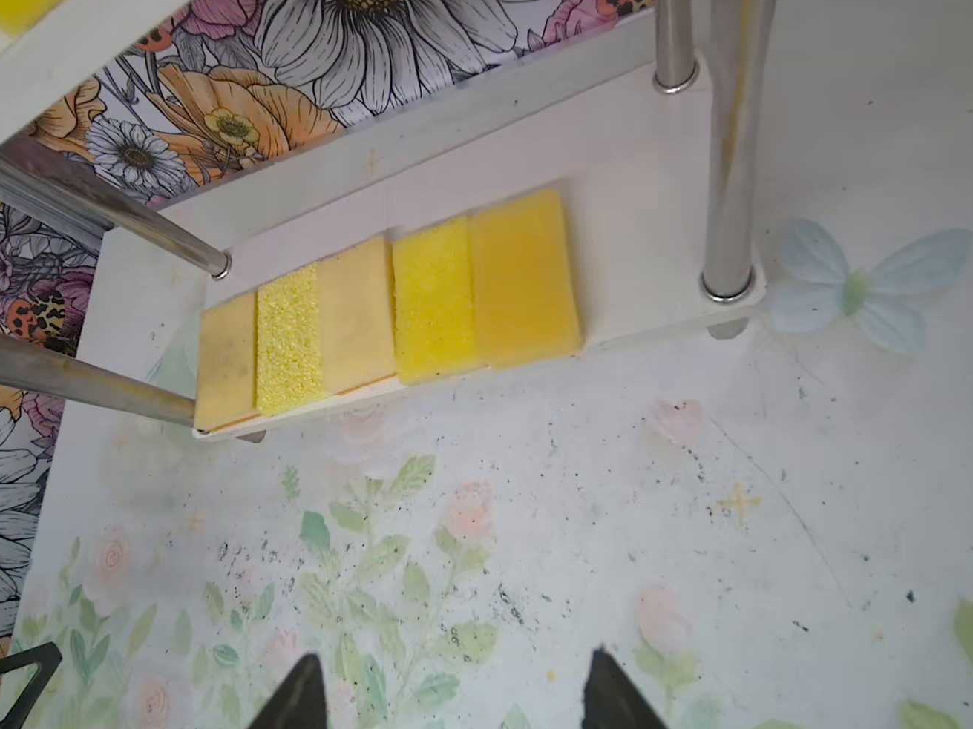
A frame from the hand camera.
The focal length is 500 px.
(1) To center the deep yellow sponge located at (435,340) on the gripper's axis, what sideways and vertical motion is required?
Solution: 0.7 in to the left and 1.9 in down
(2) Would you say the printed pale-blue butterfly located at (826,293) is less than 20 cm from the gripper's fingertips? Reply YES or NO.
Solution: NO
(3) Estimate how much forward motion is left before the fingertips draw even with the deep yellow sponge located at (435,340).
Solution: 11.3 in
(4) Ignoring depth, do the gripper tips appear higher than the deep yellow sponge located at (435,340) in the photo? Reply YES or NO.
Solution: NO
